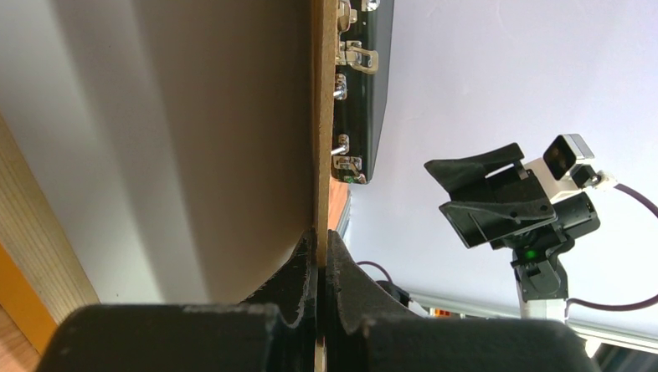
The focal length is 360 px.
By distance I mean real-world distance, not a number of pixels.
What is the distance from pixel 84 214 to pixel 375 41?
12.79 inches

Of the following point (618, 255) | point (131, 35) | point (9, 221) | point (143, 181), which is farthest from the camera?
point (618, 255)

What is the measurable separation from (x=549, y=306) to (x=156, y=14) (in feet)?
1.863

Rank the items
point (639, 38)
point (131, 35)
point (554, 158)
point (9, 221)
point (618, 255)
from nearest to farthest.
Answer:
point (9, 221), point (131, 35), point (554, 158), point (639, 38), point (618, 255)

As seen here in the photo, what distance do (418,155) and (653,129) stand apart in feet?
1.377

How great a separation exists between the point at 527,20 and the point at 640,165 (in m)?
0.364

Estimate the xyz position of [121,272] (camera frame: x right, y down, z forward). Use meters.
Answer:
(-0.090, 0.038, 0.155)

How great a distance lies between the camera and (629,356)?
2.615m

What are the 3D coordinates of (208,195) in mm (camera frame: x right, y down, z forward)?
(-70, 5, 209)

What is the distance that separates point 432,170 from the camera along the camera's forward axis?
1.403ft

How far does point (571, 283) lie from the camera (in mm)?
865

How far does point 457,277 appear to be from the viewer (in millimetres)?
938

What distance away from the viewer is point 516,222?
39.6 centimetres

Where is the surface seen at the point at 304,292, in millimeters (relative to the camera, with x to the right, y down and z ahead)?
(-6, 25, 83)

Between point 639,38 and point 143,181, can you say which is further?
point 639,38

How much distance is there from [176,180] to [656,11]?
763 mm

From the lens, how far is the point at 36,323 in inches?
4.33

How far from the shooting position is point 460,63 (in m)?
0.681

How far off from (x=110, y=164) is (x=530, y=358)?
0.502ft

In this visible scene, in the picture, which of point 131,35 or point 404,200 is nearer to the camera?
point 131,35

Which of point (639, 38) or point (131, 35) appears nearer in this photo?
point (131, 35)

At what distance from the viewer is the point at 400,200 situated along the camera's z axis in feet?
2.827

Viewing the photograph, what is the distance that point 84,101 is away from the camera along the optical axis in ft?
0.413
